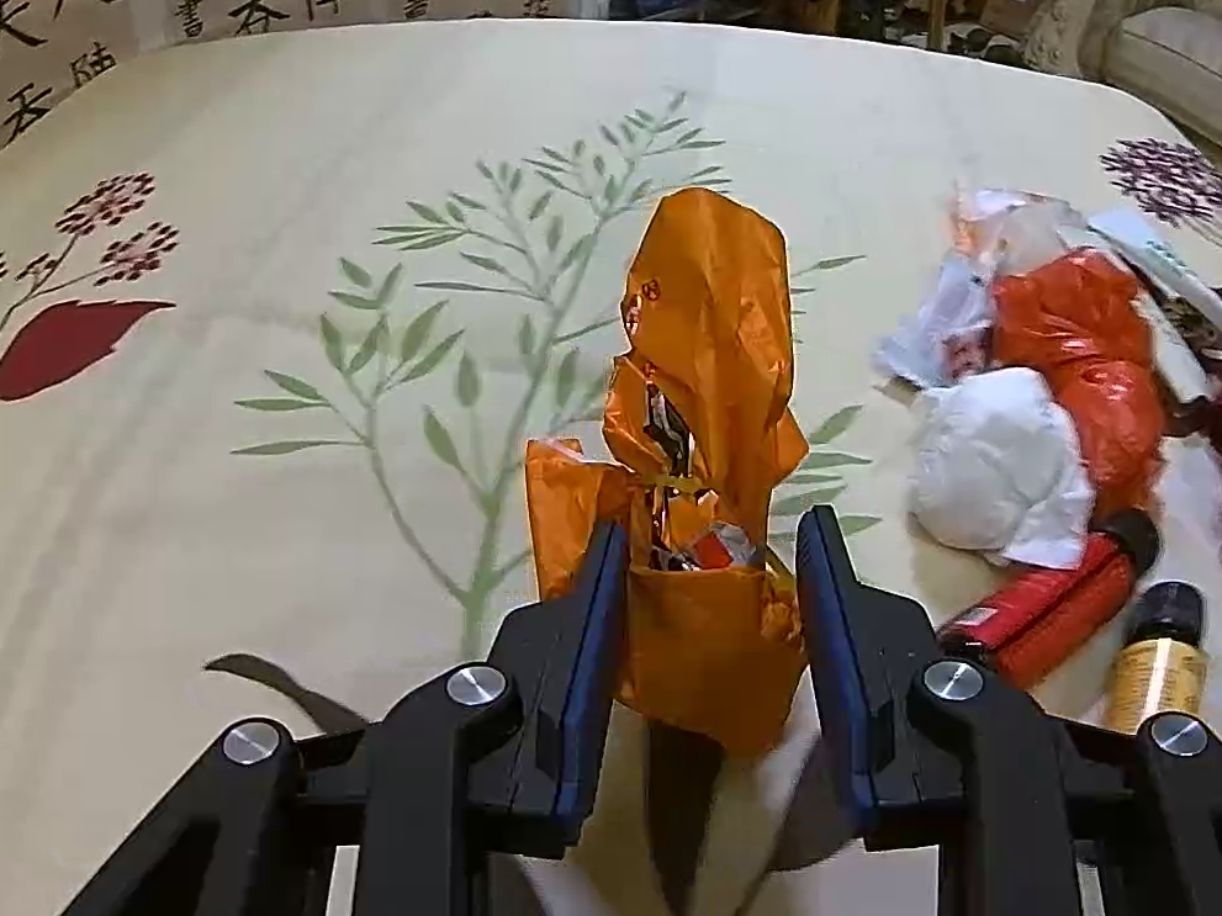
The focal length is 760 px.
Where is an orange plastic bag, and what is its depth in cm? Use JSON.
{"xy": [712, 641], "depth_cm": 11.0}
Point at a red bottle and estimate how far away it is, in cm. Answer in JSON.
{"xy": [1041, 613], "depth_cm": 14.8}
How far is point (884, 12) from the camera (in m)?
1.313
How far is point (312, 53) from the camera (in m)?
0.399
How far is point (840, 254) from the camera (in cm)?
27.4
